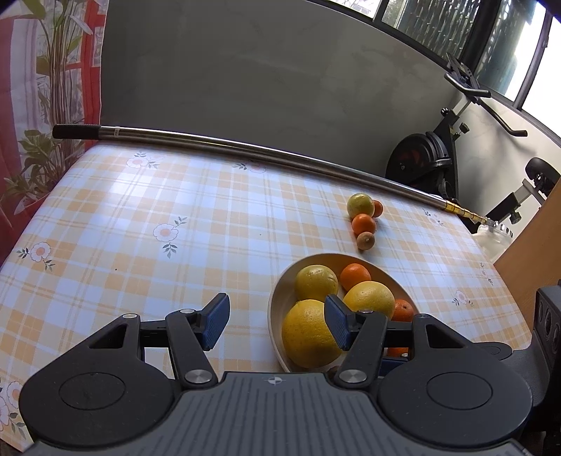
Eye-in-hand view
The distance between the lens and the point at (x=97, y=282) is 8.8 in.
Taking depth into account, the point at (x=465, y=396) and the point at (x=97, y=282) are 11.6 in apart.
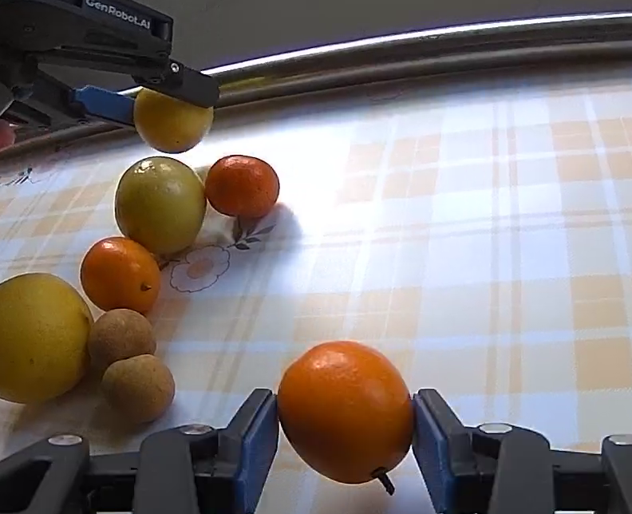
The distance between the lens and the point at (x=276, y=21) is 54.9 in.
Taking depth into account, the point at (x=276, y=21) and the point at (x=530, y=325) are 53.2 in apart.
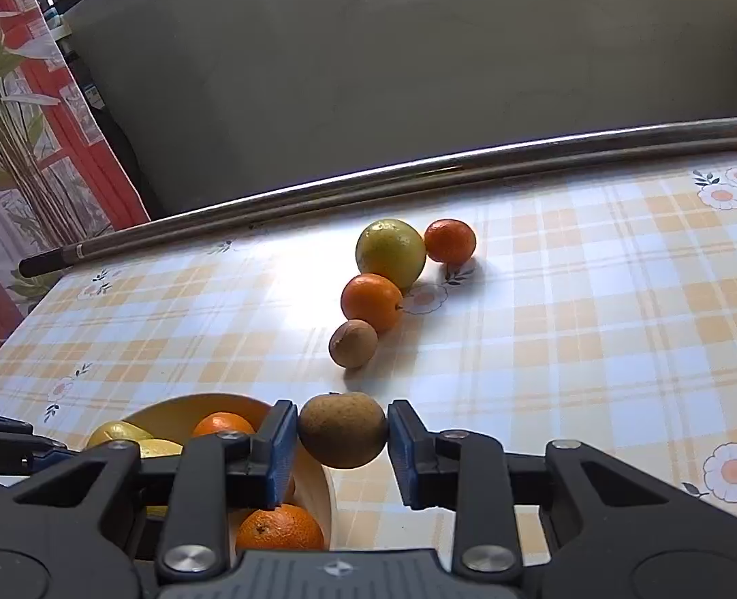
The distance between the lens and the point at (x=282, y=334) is 13.8 in.
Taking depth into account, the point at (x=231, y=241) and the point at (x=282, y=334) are 7.3 in apart.
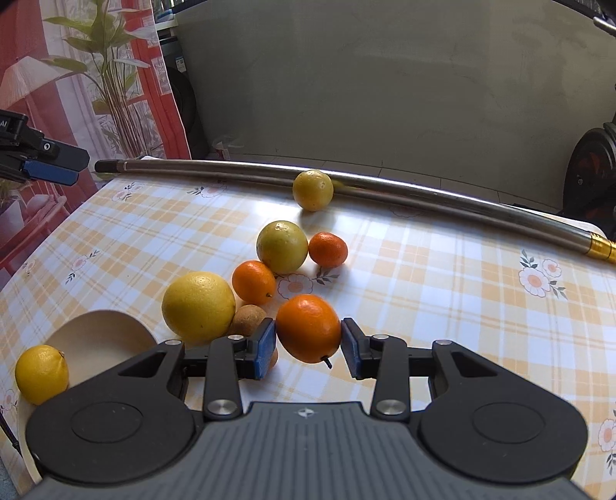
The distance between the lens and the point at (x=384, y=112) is 45.2 in.
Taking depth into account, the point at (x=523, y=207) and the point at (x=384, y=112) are 30.6 in apart.
